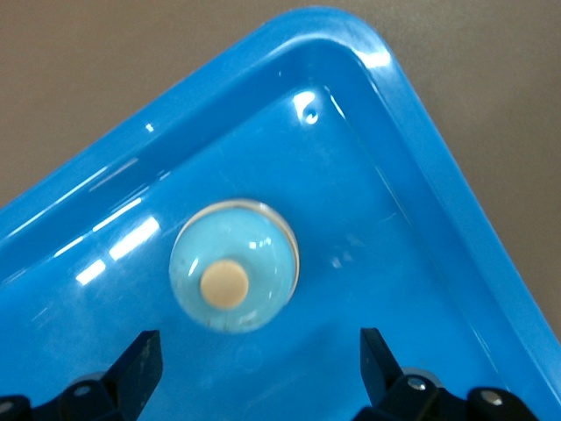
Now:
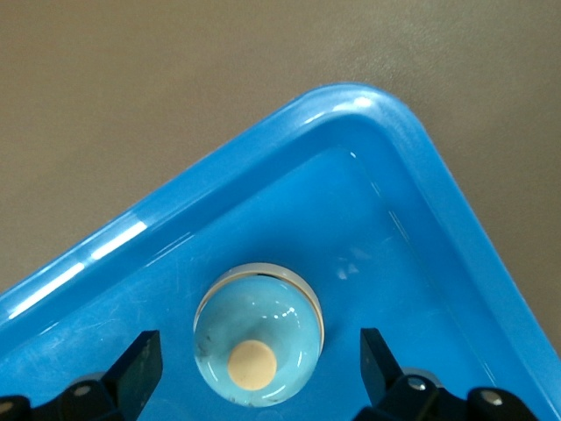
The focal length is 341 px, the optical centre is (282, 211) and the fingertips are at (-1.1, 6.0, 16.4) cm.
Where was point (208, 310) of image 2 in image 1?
[184, 238]
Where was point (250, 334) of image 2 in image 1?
[224, 257]
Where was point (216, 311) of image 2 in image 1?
[191, 238]
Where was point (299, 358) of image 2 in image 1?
[272, 285]
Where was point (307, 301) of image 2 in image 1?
[285, 236]
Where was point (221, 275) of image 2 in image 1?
[199, 211]
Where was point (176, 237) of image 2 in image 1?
[152, 172]
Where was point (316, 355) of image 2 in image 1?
[290, 285]
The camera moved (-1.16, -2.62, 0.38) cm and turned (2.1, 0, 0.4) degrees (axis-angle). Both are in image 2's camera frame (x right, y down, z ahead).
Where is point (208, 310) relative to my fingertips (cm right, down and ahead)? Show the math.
In image 1: (184, 238)
Lens distortion: small
Without the rotation = (184, 238) rotated by (-2.1, 0, -0.4) degrees = (184, 251)
Disparity in y = 251 - 310 = -59 px
Pixels from centre = 251 - 211 = 40 px
Depth = (focal length · move down - pixels from centre · move ahead) / disparity = (341 · (-2.62) - 40 · 0.38) / (-59) = (-893.42 - 15.2) / (-59) = -908.62 / (-59) = 15.4 cm
Right of the camera = (x - centre x) · depth / focal length = (208 - 282) · 15.4 / 341 = -3.3 cm
Down from the camera = (y - centre y) · depth / focal length = (310 - 211) · 15.4 / 341 = 4.5 cm
Offset = (right, down, depth) - fingertips = (-3.3, 4.5, 15.4) - (-1.1, 6.0, 16.4) = (-2.2, -1.5, -1.0) cm
If I closed now, would that point be between the fingertips? maybe
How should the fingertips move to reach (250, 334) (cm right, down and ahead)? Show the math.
In image 1: (224, 257)
Lens distortion: small
Without the rotation = (224, 257) rotated by (-2.1, 0, -0.4) degrees = (224, 270)
Disparity in y = 270 - 334 = -64 px
Pixels from centre = 270 - 211 = 59 px
Depth = (focal length · move down - pixels from centre · move ahead) / disparity = (341 · (-2.62) - 59 · 0.38) / (-64) = (-893.42 - 22.42) / (-64) = -915.84 / (-64) = 14.3 cm
Right of the camera = (x - centre x) · depth / focal length = (250 - 282) · 14.3 / 341 = -1.3 cm
Down from the camera = (y - centre y) · depth / focal length = (334 - 211) · 14.3 / 341 = 5.2 cm
Offset = (right, down, depth) - fingertips = (-1.3, 5.2, 14.3) - (-1.1, 6.0, 16.4) = (-0.2, -0.8, -2.1) cm
If I closed now, would that point be between the fingertips? maybe
